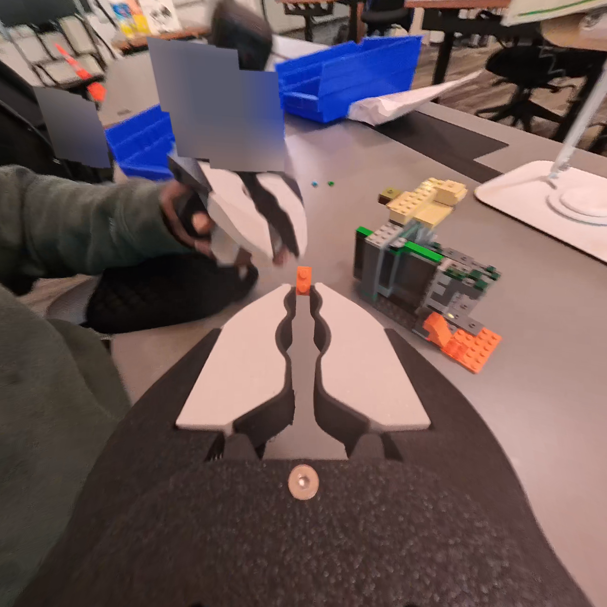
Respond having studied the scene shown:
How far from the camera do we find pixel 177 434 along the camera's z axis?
6.2cm

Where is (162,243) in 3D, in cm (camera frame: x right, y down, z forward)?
(-15.3, -6.4, 27.5)

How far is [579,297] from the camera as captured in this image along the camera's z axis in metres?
0.26

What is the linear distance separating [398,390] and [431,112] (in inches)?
29.60

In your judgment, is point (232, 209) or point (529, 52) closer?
point (232, 209)

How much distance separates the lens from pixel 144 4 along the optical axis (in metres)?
1.98

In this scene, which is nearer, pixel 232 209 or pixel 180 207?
pixel 232 209

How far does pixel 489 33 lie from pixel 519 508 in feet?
7.33

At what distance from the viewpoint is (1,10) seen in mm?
3130

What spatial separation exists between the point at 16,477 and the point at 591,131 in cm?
306.6

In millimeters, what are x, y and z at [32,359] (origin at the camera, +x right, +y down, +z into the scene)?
(-199, 41, 187)

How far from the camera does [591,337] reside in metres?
0.23

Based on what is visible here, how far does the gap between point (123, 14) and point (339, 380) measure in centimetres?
330.5

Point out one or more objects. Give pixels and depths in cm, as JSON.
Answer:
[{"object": "partly built lego model", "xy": [423, 269], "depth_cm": 22.8}, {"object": "grey table", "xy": [328, 223], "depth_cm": 37.9}, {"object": "orange plate", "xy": [473, 348], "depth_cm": 23.5}, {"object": "small orange brick", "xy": [303, 280], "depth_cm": 14.1}]

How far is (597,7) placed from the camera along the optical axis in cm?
24.5

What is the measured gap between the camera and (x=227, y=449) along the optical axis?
58mm

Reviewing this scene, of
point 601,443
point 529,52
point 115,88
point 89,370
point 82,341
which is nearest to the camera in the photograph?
point 601,443

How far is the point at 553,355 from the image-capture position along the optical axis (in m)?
0.23
